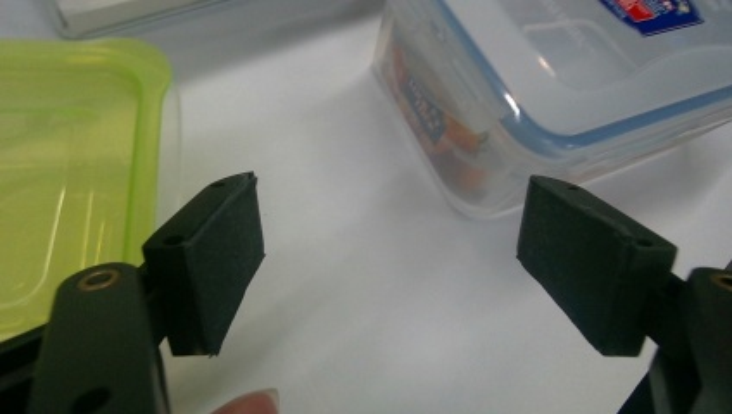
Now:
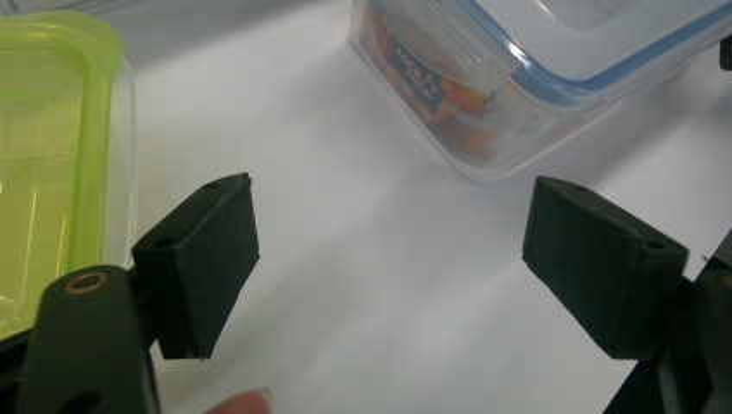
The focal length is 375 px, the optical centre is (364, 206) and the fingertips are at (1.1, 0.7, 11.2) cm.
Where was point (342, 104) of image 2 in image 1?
[360, 128]
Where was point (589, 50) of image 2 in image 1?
[580, 108]
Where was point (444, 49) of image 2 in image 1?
[448, 87]
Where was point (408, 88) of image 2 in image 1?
[415, 118]
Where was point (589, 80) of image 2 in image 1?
[574, 136]
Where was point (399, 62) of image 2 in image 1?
[411, 94]
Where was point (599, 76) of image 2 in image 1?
[585, 135]
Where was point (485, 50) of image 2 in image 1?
[480, 94]
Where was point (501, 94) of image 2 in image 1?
[492, 136]
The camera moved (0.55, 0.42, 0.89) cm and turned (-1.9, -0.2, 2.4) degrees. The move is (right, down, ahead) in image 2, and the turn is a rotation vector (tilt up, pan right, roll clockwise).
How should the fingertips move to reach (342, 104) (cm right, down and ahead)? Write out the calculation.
Same point in image 1: (360, 128)
Lens distortion: small, but there's too little parallax to triangulate reliably
Depth ~ 18.1 cm
Right of the camera = (x - centre x) * depth / focal length = (342 - 364) * 18.1 / 375 = -1.1 cm
Down from the camera = (y - centre y) * depth / focal length = (104 - 206) * 18.1 / 375 = -4.9 cm
From the fingertips = (right, down, depth) - fingertips = (-1.1, -4.9, 18.1) - (1.1, 0.7, 11.2) = (-2.2, -5.6, 6.9) cm
Would the fingertips close on that exact spot? no
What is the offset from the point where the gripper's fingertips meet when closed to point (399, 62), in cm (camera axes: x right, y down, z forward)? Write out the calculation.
Same point in image 1: (411, 94)
Lens distortion: small
Corrected for the turn = (411, 94) rotated by (1.9, 0.2, -2.4) degrees = (408, 78)
Shift in y = 78 - 62 = 16 px
Pixels from centre = 78 - 206 = -128 px
Depth = (focal length * move down - pixels from centre * move ahead) / shift = (375 * 0.42 - (-128) * 0.89) / 16 = (157.5 - (-113.92)) / 16 = 271.42 / 16 = 17.0 cm
Right of the camera = (x - centre x) * depth / focal length = (399 - 364) * 17.0 / 375 = 1.6 cm
Down from the camera = (y - centre y) * depth / focal length = (62 - 206) * 17.0 / 375 = -6.5 cm
From the fingertips = (right, down, depth) - fingertips = (1.6, -6.5, 17.0) - (1.1, 0.7, 11.2) = (0.5, -7.2, 5.8) cm
Would the fingertips close on that exact spot? no
